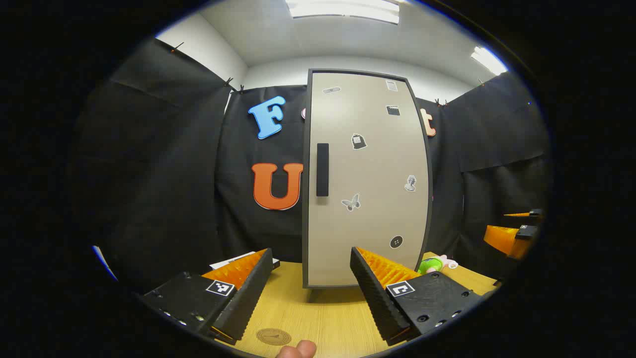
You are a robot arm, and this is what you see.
Say the depth of point (339,140). Round it. Answer in a sentence.
Answer: Point (339,140) has a depth from the camera of 41 centimetres.
Where along the depth axis is point (348,76), counting from the camera? Round it. Answer in a sentence.
Answer: Relative to the camera, point (348,76) sits at a depth of 43 centimetres.
Estimate depth: point (376,191). Round it. Answer in a sentence.
Answer: The z-distance from the camera to point (376,191) is 40 centimetres.
